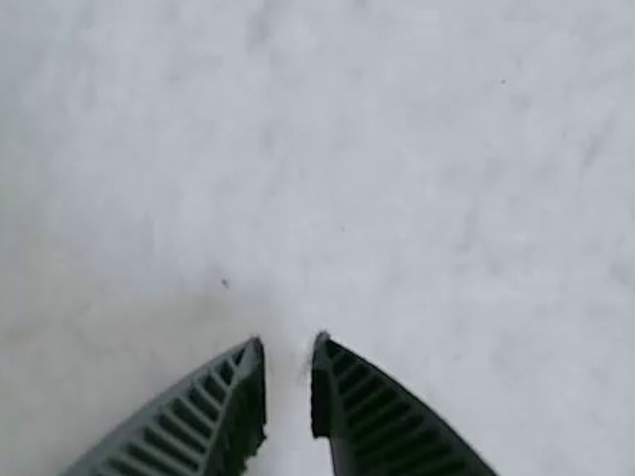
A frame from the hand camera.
camera depth of the spot at (383, 19) = 6 in
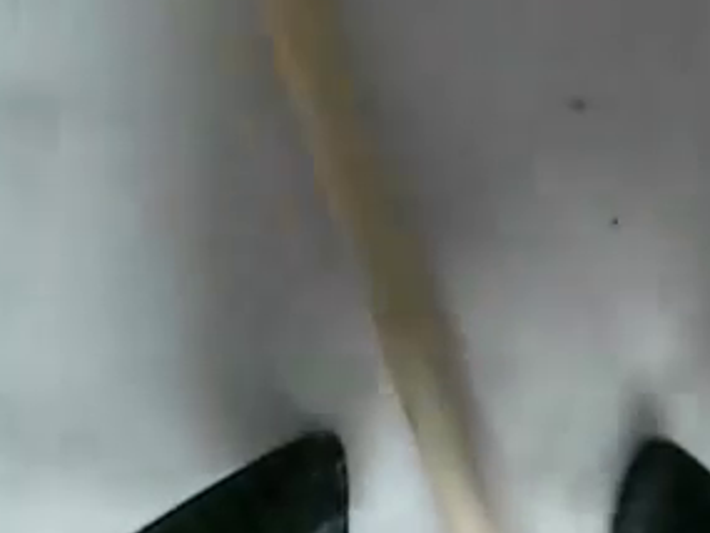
camera depth of the spot at (369, 165) = 5 in
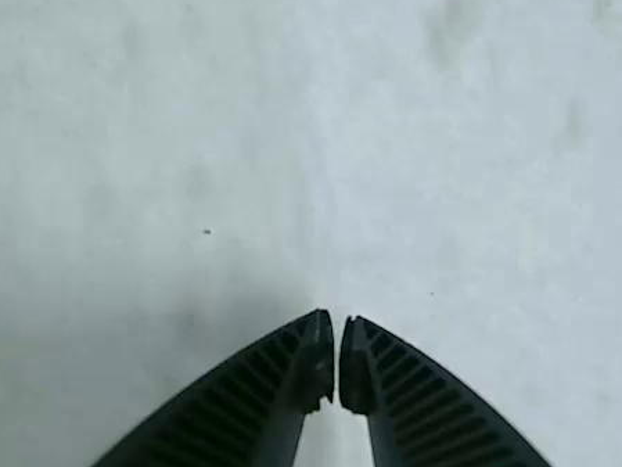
camera depth of the spot at (122, 197) = 5 in
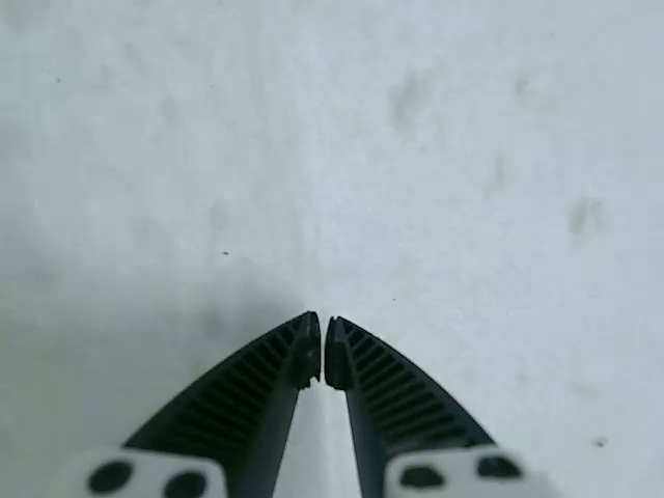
camera depth of the spot at (325, 202) = 6 in
